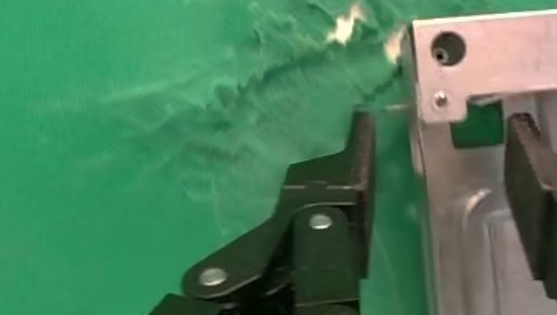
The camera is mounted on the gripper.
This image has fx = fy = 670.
distance between the surface at 87,286 and the surface at 415,268 (inches): 3.3
nearer item, the surface at 224,289 vs the surface at 415,268: surface at 224,289
the surface at 87,286 depth (from camera) (inches): 7.3
the surface at 196,240 distance from viewpoint (inches): 7.2
the surface at 202,68 depth from viewpoint (inches): 7.2
range to the surface at 61,101 (inches): 7.3
the surface at 208,8 distance to camera (inches): 7.2
